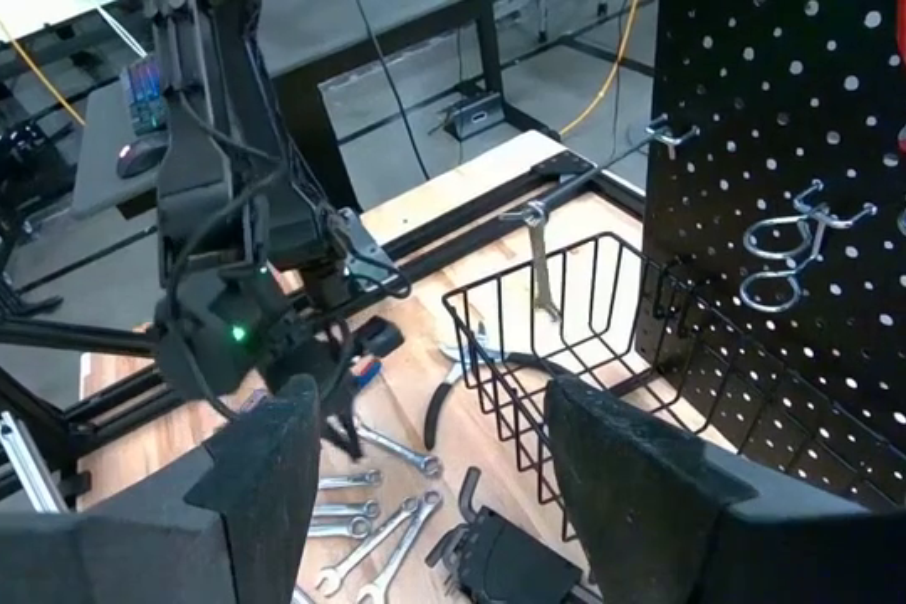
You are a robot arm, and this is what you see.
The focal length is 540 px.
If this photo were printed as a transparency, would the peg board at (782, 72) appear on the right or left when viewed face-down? left
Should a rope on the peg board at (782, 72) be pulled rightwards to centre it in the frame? no
